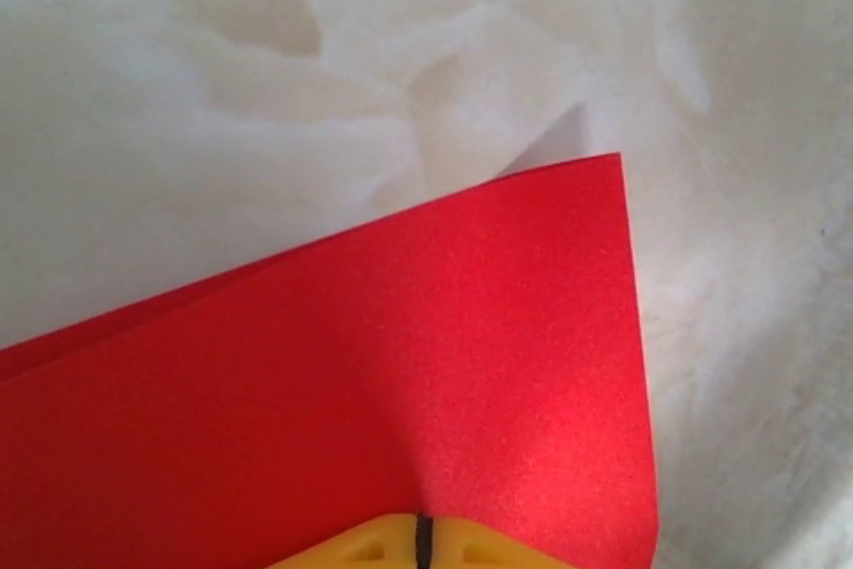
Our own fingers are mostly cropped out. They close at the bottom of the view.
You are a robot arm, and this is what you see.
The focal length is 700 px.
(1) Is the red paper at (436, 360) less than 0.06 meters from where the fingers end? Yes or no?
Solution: yes
